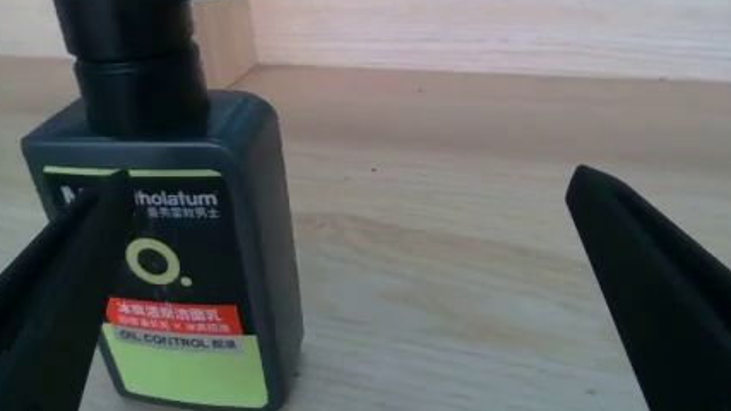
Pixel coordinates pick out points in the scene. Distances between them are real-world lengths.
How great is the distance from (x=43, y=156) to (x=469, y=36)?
1.215ft

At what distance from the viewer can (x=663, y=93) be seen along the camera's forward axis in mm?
398

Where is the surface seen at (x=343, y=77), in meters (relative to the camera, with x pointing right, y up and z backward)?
(-0.019, 0.102, -0.451)

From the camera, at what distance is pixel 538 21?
0.43 metres

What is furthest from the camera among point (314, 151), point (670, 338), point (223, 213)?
point (314, 151)

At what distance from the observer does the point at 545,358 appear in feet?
0.69

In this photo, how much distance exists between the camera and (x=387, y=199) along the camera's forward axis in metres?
0.30

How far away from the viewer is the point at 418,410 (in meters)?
0.19

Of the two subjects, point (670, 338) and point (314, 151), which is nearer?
point (670, 338)

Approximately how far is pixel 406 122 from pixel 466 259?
14.7 cm

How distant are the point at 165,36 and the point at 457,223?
0.598 ft

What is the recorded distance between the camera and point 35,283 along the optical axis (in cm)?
8.5

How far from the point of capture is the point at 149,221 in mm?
147

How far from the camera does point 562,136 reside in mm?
353

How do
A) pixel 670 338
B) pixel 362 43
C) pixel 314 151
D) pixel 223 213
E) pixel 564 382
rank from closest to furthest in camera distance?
pixel 670 338 → pixel 223 213 → pixel 564 382 → pixel 314 151 → pixel 362 43

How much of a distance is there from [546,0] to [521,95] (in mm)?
76

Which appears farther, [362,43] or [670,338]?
[362,43]

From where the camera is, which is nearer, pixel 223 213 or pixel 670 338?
pixel 670 338

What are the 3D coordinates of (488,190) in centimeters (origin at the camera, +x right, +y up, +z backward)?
(6.4, 0.8, -30.5)

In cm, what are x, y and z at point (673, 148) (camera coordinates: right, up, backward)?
(17.4, 3.3, -33.5)

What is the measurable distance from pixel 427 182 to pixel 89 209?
9.03 inches

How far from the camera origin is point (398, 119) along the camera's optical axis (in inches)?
15.09

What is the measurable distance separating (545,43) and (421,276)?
266 millimetres
